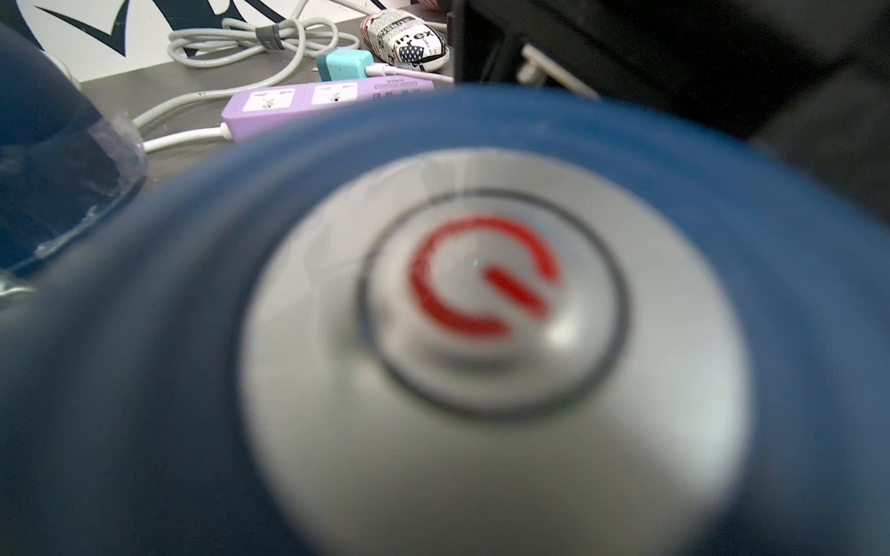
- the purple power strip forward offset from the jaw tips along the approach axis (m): 0.196
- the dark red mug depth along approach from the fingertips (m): Dark red mug not found.
